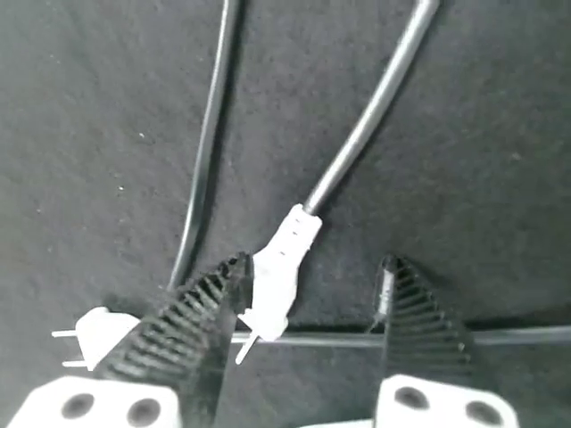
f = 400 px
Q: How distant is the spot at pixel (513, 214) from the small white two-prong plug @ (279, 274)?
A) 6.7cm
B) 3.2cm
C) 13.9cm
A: A) 6.7cm
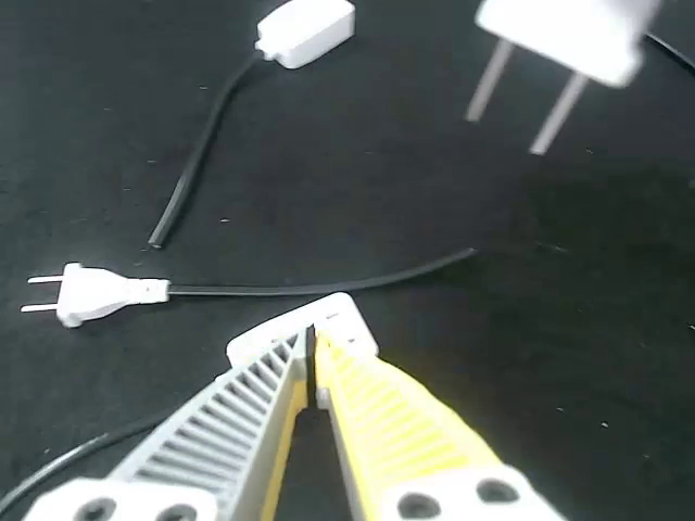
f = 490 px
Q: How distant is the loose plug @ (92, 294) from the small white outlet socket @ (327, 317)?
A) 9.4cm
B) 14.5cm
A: A) 9.4cm
